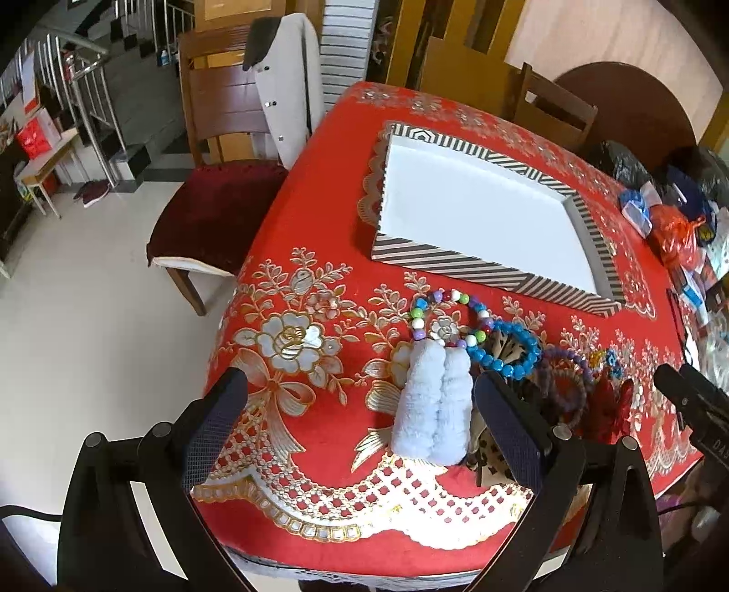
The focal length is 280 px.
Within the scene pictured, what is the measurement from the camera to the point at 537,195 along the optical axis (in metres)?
0.36

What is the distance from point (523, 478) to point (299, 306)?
0.635 feet

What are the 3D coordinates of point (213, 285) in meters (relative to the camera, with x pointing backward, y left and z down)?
(-1.038, 0.607, -0.052)

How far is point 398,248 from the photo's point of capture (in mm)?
229

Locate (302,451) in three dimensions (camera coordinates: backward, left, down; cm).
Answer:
(-16.8, 4.0, 10.4)

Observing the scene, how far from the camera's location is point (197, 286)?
1.03 m

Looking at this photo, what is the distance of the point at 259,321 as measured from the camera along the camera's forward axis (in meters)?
0.21

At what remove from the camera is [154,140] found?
1378mm

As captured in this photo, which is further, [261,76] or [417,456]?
[261,76]

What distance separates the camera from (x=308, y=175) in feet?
1.00

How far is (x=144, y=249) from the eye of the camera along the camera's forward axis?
1.09m

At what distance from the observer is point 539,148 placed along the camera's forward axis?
49.7 cm

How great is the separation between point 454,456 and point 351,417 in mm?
76

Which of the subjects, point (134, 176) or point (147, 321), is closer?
point (147, 321)

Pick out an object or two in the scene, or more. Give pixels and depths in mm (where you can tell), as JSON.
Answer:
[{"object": "multicolored bead bracelet", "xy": [444, 319]}, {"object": "blue bead bracelet", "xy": [506, 349]}, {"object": "fluffy white scrunchie", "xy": [431, 403], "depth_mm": 162}]

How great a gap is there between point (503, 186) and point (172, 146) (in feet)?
7.40

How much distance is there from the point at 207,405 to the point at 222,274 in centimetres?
59.4

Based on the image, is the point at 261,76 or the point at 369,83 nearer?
the point at 369,83
